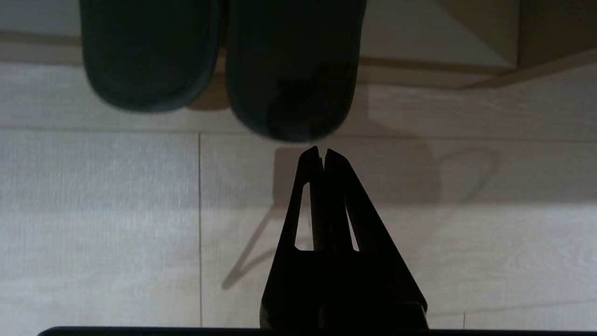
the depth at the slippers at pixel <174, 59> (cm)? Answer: 16.3 cm
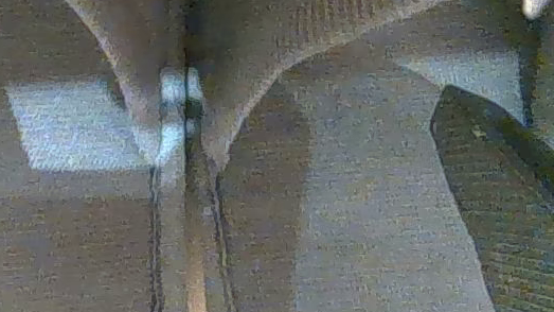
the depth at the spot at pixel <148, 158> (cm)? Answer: 16.2 cm
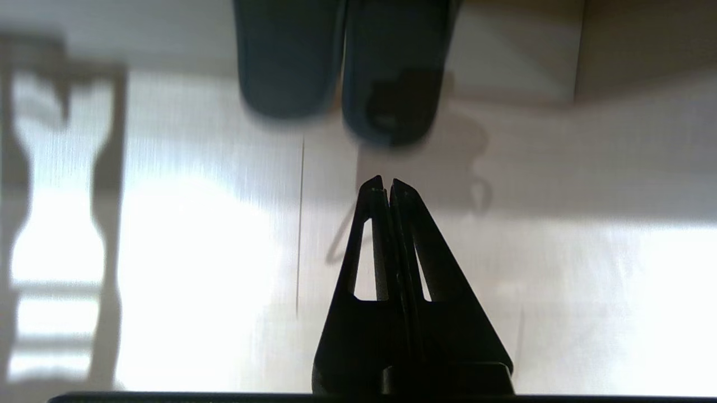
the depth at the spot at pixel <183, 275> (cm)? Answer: 38.2 cm
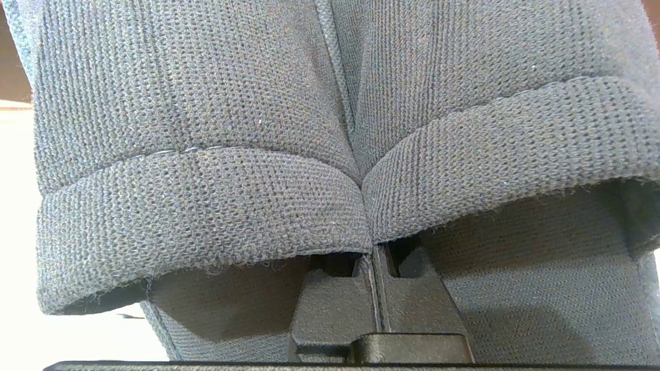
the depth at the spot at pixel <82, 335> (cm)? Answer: 63.7 cm
